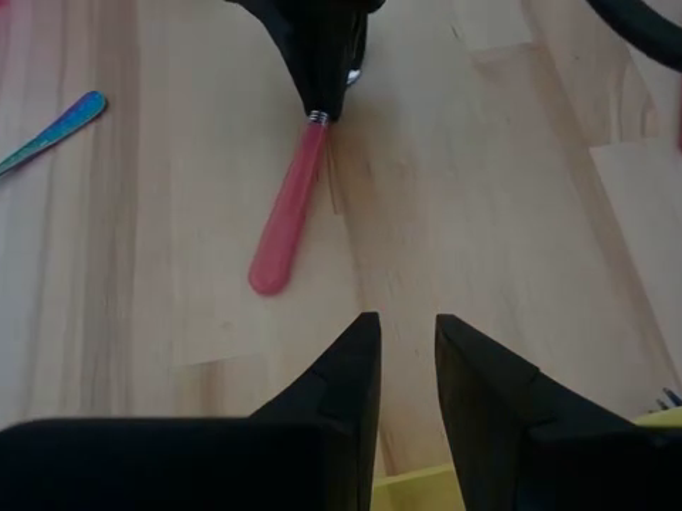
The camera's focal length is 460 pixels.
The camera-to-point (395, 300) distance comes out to 227 mm.
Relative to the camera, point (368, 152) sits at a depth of 258 mm.
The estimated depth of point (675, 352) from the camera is 201 mm.
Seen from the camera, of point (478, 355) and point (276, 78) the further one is point (276, 78).
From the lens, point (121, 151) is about 278 mm away.
